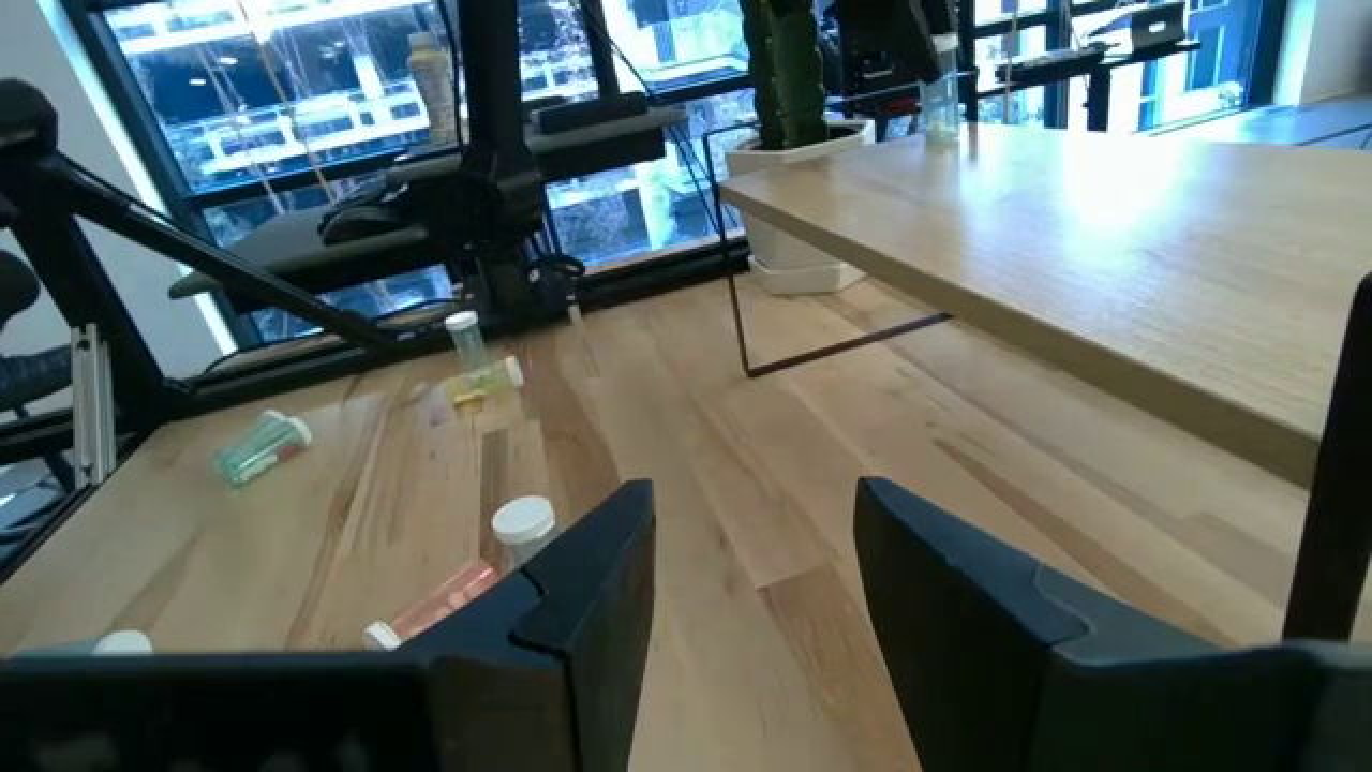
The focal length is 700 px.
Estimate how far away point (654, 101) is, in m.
1.181
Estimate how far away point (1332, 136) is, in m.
3.440
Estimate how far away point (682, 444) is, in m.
0.456
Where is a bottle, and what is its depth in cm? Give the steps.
Position in the image: (526, 522)
Endpoints: (499, 539), (554, 521)
Size in pixels = sqrt((554 - 499)^2 + (539 - 521)^2) = 58 px
Actual size: about 2.4 cm
Depth = focal length * actual size / size in pixels = 700 * 2.4 / 58 = 29.0 cm
